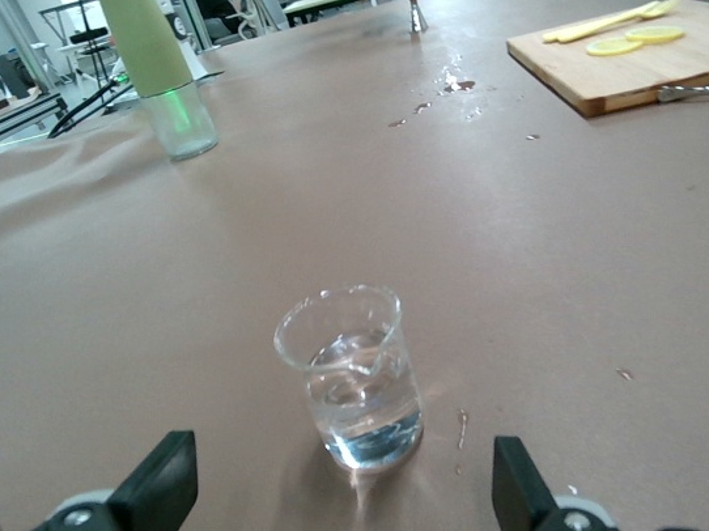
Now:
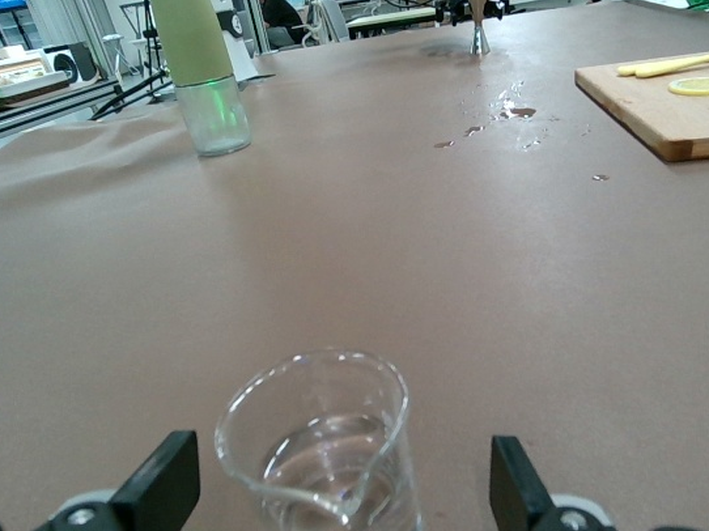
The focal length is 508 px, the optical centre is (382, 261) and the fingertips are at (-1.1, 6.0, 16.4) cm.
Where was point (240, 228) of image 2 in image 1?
[228, 220]
